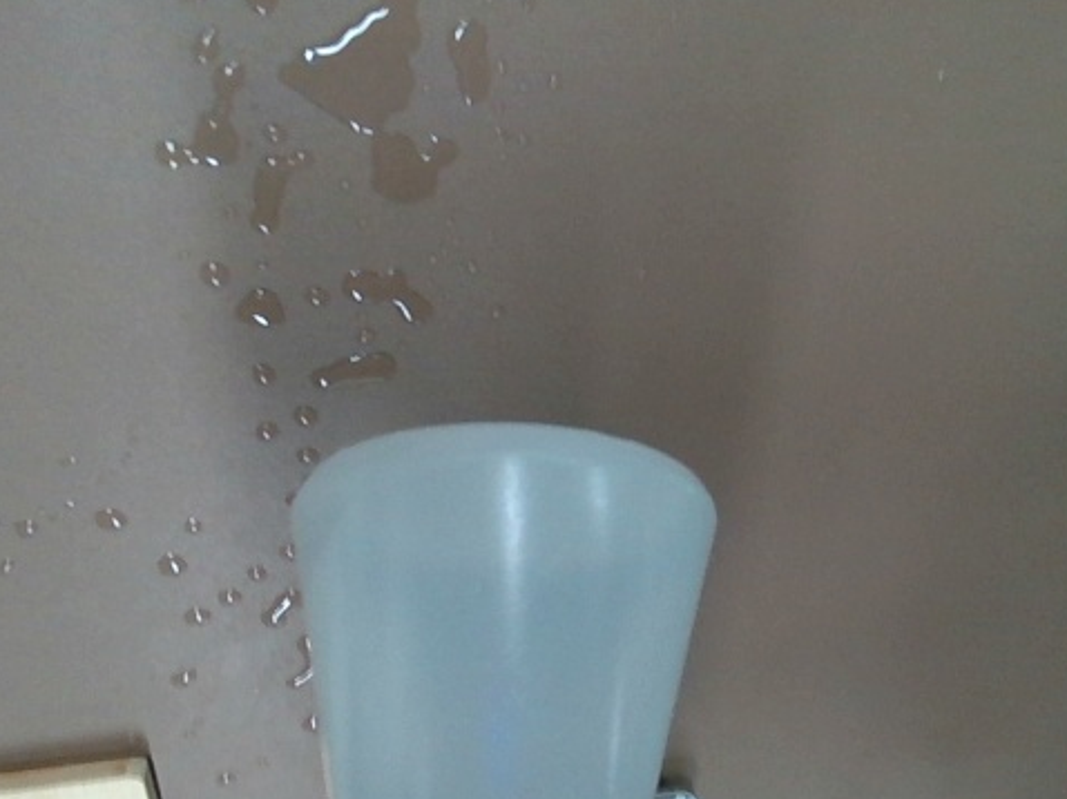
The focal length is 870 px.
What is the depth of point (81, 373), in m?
0.31
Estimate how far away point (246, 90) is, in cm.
27.8
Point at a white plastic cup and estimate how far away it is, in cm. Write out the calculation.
Position in the image: (501, 574)
Opposite edges: (322, 739), (666, 739)
Apparent size = 666 − 322 = 344 px
Real size ≈ 5.0 cm
Depth = focal length × real size ÷ apparent size = 870 × 5.0 ÷ 344 = 12.6 cm
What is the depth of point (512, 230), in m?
0.33
